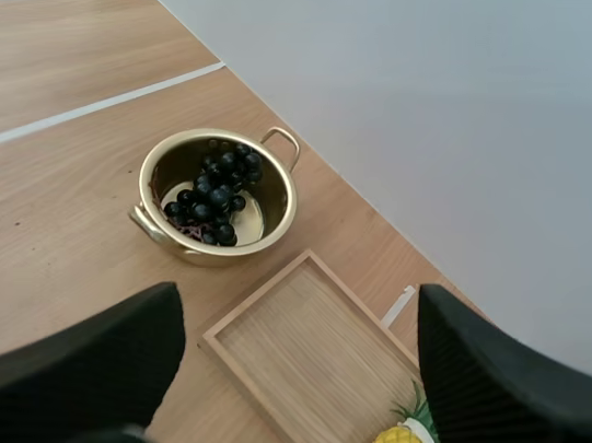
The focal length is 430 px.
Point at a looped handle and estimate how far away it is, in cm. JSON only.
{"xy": [281, 131], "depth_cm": 51.6}
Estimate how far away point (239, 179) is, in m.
0.503
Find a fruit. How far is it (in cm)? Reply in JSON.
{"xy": [238, 205], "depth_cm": 50.0}
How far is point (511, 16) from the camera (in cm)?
40.8
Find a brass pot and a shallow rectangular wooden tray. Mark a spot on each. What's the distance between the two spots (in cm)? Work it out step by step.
Brass pot: pixel (172, 164), depth ≈ 48.4 cm
Shallow rectangular wooden tray: pixel (310, 354), depth ≈ 45.1 cm
Offset across the image ≈ 26.0 cm
Depth offset = 48.4 - 45.1 = 3.3 cm
Distance = sqrt(offset across the image^2 + depth offset^2) = sqrt(26.0^2 + 3.3^2) = 26.2 cm
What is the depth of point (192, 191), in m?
0.489
